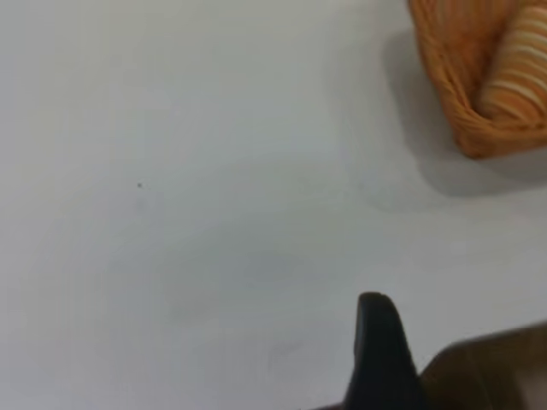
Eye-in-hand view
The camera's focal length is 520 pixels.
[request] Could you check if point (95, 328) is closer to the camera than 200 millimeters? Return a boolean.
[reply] false
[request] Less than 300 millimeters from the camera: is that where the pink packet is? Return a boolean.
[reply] I can't answer that: there isn't a pink packet in the photo.
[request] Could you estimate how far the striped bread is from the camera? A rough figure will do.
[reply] Somewhere near 484 millimeters.
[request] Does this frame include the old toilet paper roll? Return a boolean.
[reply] false
